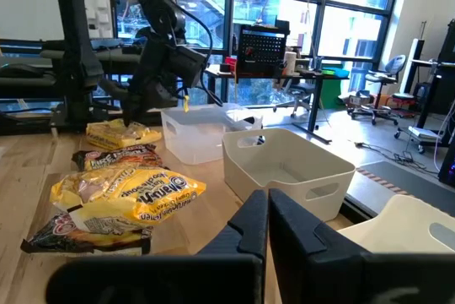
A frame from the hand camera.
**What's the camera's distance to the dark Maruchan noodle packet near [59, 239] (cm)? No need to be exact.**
27

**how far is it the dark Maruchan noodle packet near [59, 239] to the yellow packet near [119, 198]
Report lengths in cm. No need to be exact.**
7

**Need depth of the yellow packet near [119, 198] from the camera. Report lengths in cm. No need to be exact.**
27

